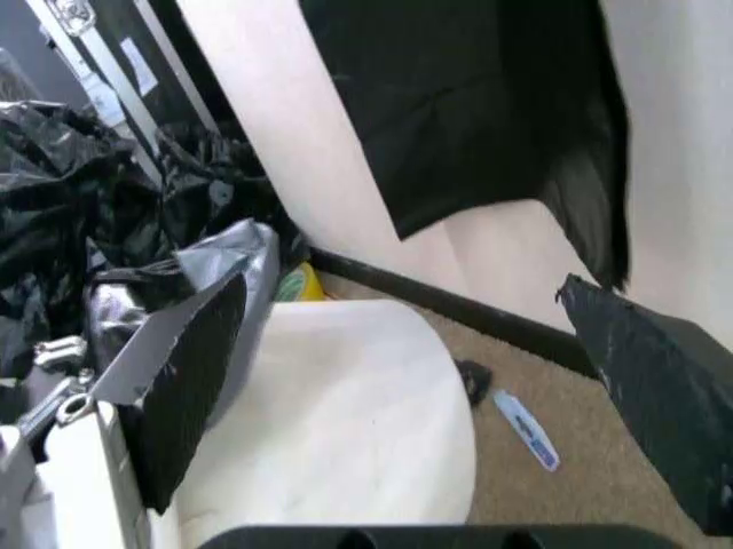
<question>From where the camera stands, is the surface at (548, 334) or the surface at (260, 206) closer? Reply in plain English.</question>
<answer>It looks like the surface at (548, 334) is nearer.</answer>
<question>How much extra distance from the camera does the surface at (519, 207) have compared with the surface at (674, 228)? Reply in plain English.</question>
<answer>11.3 cm.</answer>
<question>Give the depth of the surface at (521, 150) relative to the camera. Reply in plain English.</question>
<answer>That's 36.6 cm.</answer>
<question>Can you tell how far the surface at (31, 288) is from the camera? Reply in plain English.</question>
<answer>Looks like 78.8 cm.</answer>
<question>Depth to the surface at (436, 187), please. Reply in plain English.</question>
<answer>43.3 cm from the camera.</answer>
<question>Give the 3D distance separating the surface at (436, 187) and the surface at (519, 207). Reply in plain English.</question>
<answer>That's roughly 9.4 cm.</answer>
